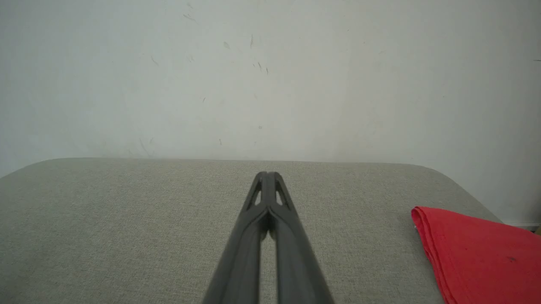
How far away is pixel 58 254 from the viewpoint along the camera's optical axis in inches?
10.32

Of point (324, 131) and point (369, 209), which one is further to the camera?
point (324, 131)

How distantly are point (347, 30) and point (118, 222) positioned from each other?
575 millimetres

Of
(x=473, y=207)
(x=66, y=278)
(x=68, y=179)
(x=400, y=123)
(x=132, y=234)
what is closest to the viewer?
(x=66, y=278)

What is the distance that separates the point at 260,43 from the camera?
1.646ft

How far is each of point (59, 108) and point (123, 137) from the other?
227 millimetres

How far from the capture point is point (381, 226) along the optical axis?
0.299 m

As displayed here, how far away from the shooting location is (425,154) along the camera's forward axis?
1.909ft

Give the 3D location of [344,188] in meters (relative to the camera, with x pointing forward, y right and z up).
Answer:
(0.385, 0.135, -0.067)

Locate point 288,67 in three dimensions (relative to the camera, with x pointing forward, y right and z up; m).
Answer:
(0.521, 0.045, 0.209)

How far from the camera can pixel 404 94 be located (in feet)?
1.701

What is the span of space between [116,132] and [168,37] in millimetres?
364

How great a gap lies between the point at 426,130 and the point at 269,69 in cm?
44.0

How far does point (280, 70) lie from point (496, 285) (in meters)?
0.515

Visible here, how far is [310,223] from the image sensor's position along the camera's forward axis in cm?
30.4

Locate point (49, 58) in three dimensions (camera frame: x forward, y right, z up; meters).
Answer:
(0.576, -0.644, 0.274)

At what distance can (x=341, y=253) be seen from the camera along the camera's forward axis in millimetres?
260

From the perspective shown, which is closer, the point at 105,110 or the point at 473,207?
the point at 473,207

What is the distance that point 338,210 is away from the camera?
1.078 ft

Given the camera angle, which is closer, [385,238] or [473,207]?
[385,238]

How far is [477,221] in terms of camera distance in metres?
0.270

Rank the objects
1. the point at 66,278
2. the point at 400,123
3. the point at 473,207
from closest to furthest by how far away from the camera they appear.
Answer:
the point at 66,278 → the point at 473,207 → the point at 400,123

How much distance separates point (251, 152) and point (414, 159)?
468 mm
